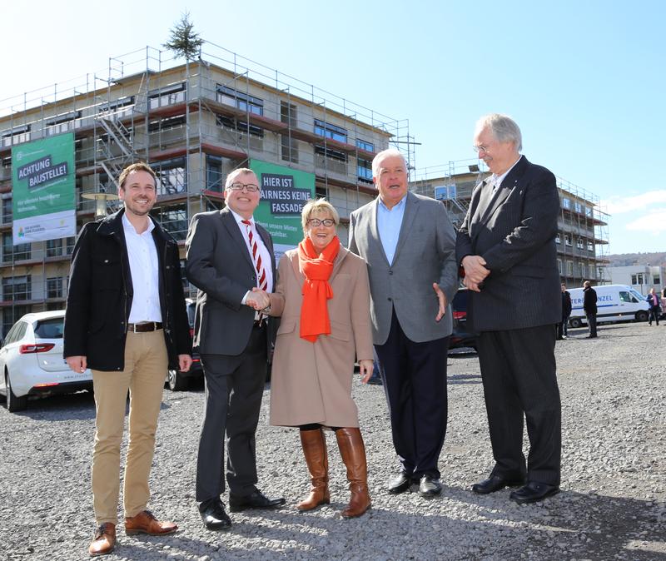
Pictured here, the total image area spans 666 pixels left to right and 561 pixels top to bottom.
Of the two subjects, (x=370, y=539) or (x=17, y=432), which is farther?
(x=17, y=432)

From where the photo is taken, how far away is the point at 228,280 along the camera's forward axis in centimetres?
356

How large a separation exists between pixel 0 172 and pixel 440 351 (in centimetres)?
3881

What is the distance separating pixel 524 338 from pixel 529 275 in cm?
36

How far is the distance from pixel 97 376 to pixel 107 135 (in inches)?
1196

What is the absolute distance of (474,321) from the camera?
379 centimetres

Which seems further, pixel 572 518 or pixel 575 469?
pixel 575 469

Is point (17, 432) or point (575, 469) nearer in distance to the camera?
point (575, 469)

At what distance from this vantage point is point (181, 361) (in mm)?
3688

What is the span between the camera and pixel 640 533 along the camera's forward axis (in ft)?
9.52

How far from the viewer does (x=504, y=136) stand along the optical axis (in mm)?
3697

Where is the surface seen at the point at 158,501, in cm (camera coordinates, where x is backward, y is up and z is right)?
(-402, -138, -109)

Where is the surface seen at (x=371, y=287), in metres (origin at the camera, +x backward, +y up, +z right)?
(-4.10, -0.05, 0.25)

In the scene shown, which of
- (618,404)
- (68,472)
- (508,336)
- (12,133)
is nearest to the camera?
(508,336)

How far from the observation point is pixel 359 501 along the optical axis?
11.3 feet

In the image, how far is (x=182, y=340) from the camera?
3.70 m

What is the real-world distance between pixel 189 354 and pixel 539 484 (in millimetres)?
2085

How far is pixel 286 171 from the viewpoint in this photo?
3039cm

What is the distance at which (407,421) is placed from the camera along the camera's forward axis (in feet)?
13.0

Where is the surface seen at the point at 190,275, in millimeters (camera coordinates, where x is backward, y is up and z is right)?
(-3672, 31, -817)

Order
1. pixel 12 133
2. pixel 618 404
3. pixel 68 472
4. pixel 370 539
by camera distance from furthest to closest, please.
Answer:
pixel 12 133 > pixel 618 404 > pixel 68 472 > pixel 370 539

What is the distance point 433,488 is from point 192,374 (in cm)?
747

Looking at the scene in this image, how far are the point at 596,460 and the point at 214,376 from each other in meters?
2.53
